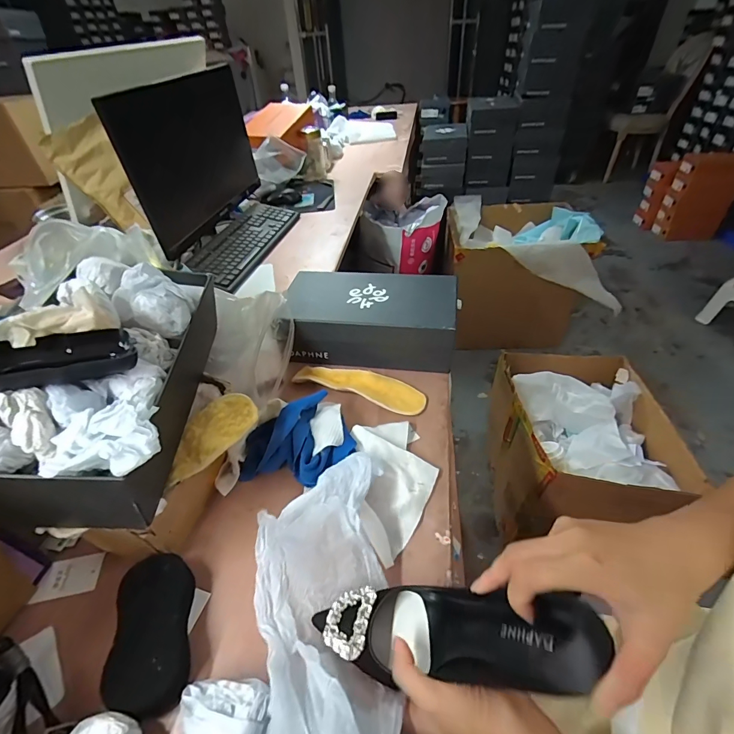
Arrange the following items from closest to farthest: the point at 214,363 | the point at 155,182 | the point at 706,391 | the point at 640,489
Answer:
the point at 214,363 < the point at 640,489 < the point at 155,182 < the point at 706,391

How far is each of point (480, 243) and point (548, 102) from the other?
2.020 ft

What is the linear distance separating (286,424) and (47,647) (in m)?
0.320

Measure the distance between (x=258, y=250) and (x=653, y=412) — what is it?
1.074 meters

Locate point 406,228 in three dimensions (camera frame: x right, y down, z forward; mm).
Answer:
(139, -483, 1334)

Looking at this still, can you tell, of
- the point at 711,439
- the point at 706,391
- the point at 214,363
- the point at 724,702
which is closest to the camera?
the point at 724,702

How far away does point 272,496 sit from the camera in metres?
0.487

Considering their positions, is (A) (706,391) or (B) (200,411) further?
(A) (706,391)

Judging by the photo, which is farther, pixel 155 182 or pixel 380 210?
pixel 380 210

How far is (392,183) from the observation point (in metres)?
1.437

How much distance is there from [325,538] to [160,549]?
18.8 cm

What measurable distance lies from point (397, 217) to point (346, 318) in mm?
1162

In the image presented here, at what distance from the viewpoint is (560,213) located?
4.936 feet

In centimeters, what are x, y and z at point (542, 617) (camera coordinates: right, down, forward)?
(12.9, 18.4, 28.0)

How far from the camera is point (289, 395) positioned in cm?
64.6

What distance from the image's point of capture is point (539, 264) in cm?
134.3

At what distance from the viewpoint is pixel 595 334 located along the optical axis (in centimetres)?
174.3

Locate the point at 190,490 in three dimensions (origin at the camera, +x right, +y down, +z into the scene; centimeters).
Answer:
(-21.0, 14.7, 45.5)

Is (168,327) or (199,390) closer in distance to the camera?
(168,327)

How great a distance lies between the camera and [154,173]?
101.0cm

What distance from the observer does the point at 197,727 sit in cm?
29.3

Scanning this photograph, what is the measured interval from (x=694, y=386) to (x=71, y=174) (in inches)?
79.77

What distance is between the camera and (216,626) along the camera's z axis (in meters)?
0.385
